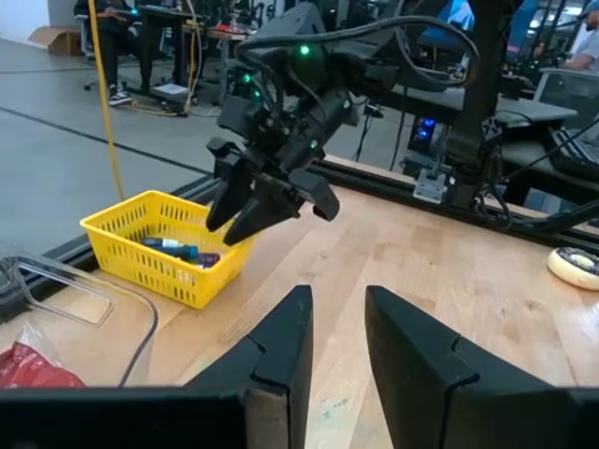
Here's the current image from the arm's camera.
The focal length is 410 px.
What's the range from the camera to the spot at pixel x=469, y=327 in cm? Just the number. -> 44.2
Does the camera see the spot at pixel x=240, y=127 at a greater distance than the spot at pixel x=392, y=346? -> Yes
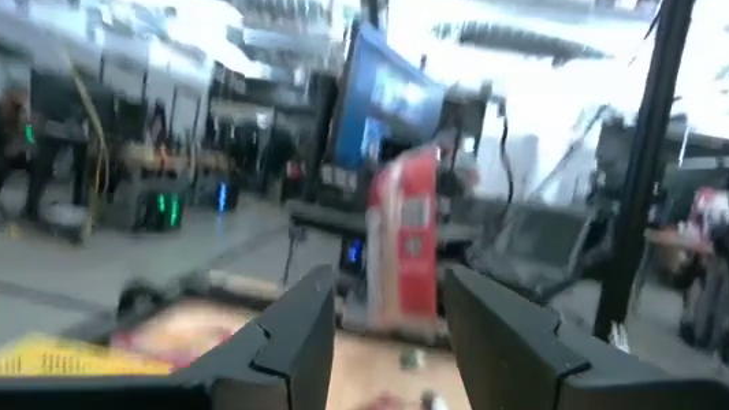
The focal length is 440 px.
What's the range from the camera to the spot at pixel x=629, y=406 in cm? Just the number. -> 4.7
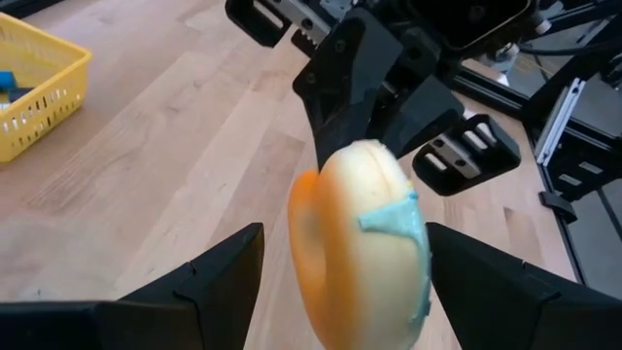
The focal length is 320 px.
What's the range from the camera to the spot at pixel x=345, y=245 in cm? Just the number. -> 8.8
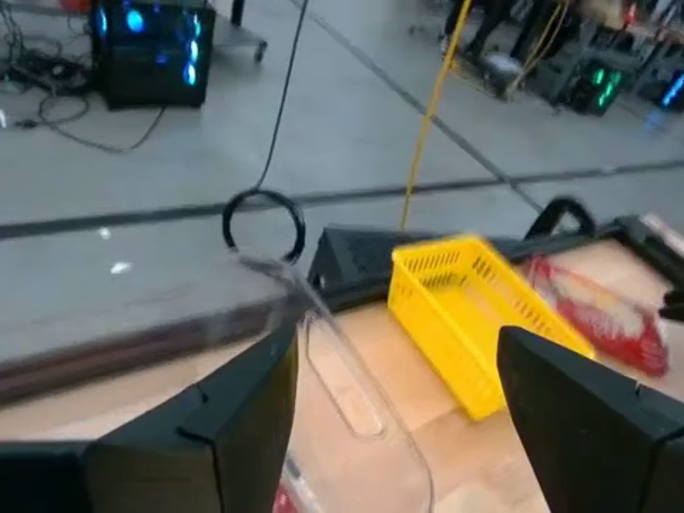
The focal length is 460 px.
What's the range from the camera to the spot at pixel x=399, y=198 in cm? Just the number. -> 222.0
